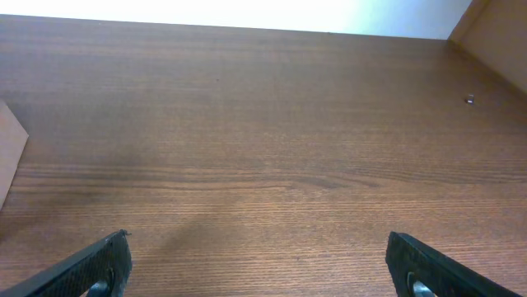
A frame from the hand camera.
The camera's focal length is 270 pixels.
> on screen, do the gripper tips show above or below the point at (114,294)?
Above
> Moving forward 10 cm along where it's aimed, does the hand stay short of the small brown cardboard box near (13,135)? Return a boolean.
True
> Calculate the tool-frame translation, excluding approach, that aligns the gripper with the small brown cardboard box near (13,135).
Left: 25.4 cm and down: 3.0 cm
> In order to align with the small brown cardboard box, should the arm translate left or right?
left
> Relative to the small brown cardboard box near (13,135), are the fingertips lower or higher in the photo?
Lower
